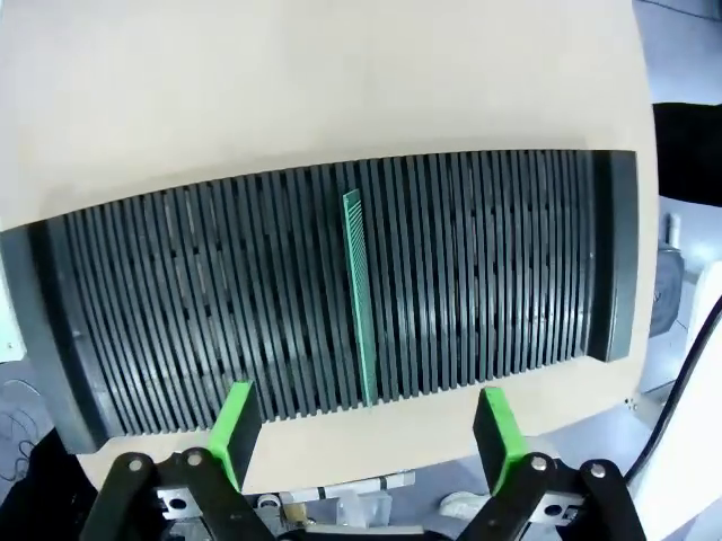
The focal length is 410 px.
The camera sees the BCB at (359, 300) at a depth of 0.264m.
The real-world distance between the slotted rack at (169, 304) and the BCB at (359, 300) is approximately 0.129m.
The slotted rack at (169, 304) appears at a camera distance of 0.252m.
